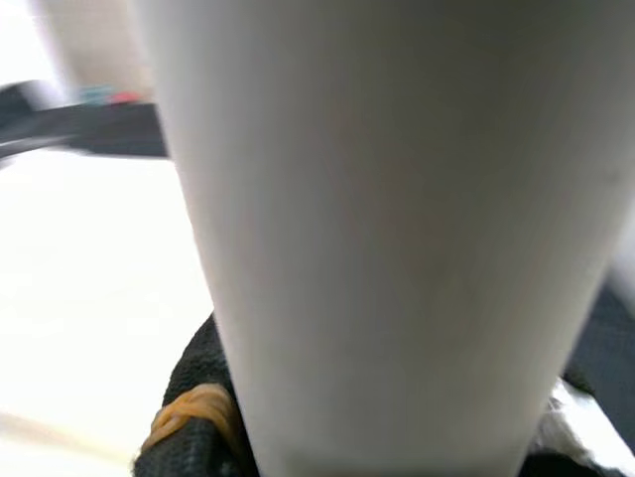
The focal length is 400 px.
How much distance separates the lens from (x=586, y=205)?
0.061 metres

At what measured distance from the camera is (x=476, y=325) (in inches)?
2.11

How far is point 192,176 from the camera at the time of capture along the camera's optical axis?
0.205ft

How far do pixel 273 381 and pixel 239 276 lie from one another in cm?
1.9

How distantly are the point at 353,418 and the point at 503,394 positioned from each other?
0.080 feet

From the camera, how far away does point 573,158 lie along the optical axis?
5.7cm

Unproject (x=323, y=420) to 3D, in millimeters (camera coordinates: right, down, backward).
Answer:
(1, 33, -69)

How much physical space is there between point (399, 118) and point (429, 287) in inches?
0.89

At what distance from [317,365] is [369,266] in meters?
0.019

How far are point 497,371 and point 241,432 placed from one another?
0.045 metres

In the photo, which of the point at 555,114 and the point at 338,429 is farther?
the point at 338,429

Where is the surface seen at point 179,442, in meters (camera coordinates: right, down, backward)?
(-0.024, 0.036, -0.067)

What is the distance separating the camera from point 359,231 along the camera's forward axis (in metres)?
0.054

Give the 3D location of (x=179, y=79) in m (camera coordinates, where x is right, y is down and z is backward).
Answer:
(-0.020, -0.022, -0.058)

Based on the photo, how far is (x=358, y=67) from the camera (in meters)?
0.052

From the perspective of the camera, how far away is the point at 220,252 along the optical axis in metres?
0.062

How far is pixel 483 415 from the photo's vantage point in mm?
63

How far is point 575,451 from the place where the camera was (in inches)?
2.69
